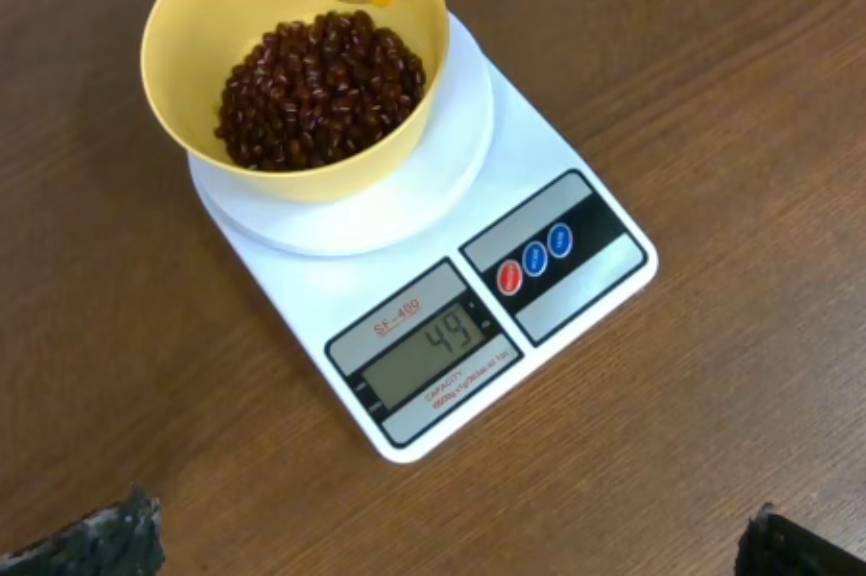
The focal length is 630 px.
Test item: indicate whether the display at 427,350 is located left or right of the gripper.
left

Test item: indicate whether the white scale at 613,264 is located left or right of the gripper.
right

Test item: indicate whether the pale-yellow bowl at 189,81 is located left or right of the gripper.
left

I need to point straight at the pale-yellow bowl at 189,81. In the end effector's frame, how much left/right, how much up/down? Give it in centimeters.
You'd move 11.2 cm left and 4.9 cm up.

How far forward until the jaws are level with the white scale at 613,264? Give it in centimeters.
About 19.3 cm.

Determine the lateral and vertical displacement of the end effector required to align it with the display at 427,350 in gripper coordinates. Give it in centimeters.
Shift 1.3 cm left and 5.7 cm down.

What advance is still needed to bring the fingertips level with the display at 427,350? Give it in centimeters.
16.6 cm or so.

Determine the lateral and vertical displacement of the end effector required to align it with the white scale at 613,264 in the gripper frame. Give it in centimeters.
Go 7.0 cm right and 2.8 cm down.

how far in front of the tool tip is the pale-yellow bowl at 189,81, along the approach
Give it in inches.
That'd be 8.1 in.

